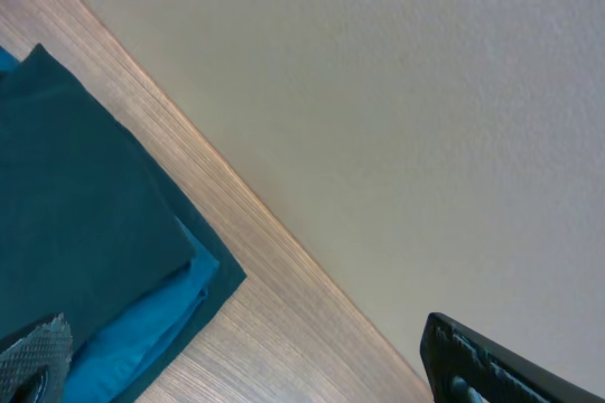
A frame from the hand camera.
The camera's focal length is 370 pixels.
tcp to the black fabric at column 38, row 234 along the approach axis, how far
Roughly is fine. About 12 centimeters
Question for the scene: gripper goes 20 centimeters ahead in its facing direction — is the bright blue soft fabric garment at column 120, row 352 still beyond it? No
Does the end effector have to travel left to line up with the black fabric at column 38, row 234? Yes
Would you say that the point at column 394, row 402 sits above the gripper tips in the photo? No
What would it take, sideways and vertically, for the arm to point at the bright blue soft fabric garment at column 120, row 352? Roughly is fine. Left: 9 centimeters; down: 14 centimeters
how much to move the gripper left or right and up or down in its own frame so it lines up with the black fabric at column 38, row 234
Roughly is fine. Left: 13 centimeters; down: 4 centimeters
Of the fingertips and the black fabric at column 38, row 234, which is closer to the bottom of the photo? The fingertips
